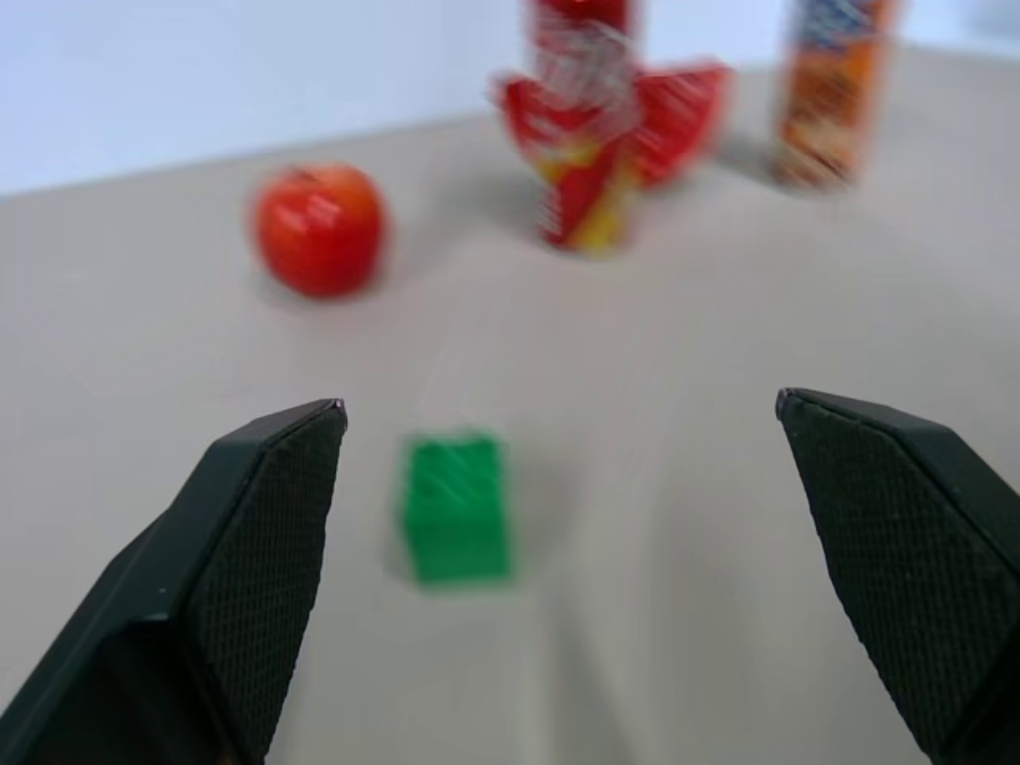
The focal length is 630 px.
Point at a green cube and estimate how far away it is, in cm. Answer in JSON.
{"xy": [459, 506], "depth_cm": 18.4}
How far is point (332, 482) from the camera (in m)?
0.097
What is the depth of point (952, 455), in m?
0.071
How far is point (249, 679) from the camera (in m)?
0.066
